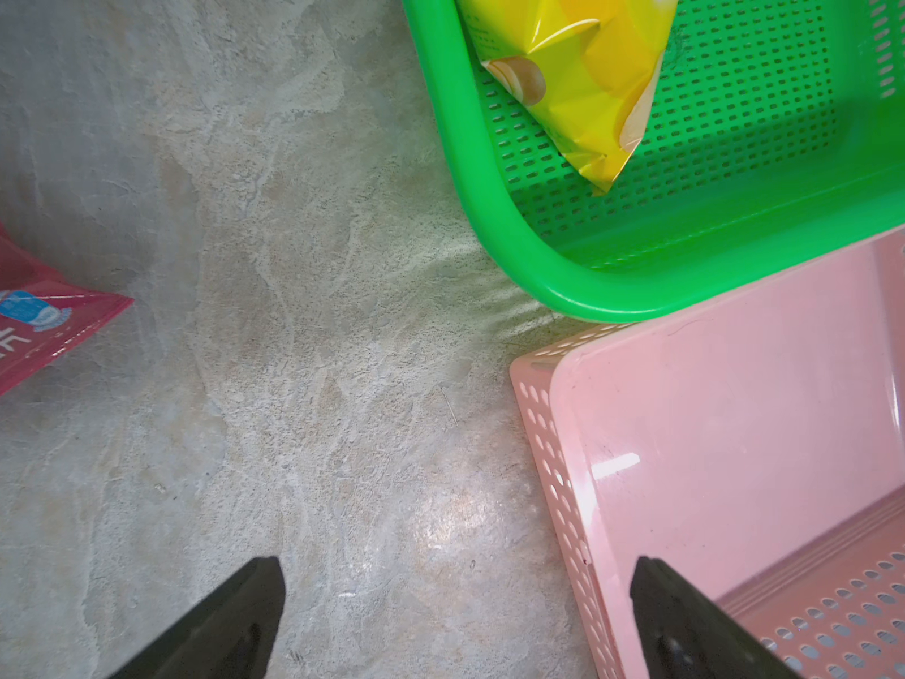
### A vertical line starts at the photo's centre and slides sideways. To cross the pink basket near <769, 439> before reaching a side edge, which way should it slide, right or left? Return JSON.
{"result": "right"}

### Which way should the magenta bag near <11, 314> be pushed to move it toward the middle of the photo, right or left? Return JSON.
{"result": "right"}

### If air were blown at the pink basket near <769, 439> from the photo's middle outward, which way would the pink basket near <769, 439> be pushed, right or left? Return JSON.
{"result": "right"}

